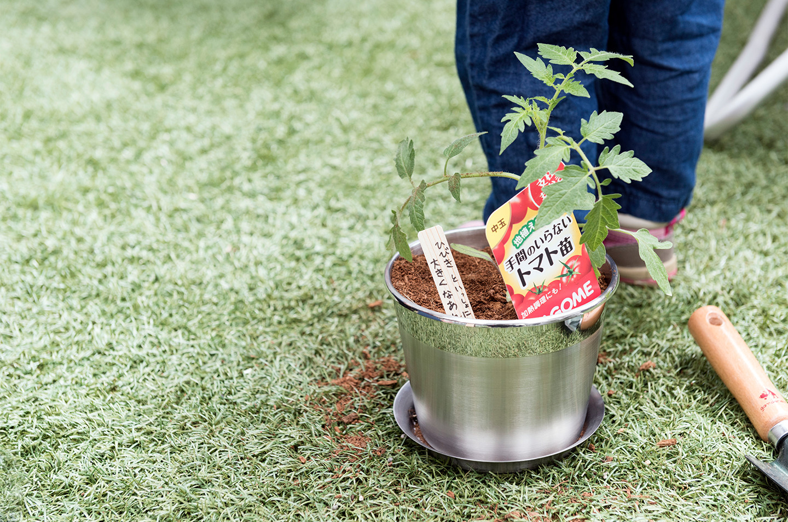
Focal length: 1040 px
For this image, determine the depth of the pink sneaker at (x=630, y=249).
116.6cm
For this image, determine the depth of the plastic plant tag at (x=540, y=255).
85.9cm
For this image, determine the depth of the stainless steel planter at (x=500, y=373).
85.7cm
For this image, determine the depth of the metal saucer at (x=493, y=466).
91.4cm
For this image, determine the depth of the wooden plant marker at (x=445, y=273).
87.9cm
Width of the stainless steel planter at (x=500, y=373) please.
19.5cm
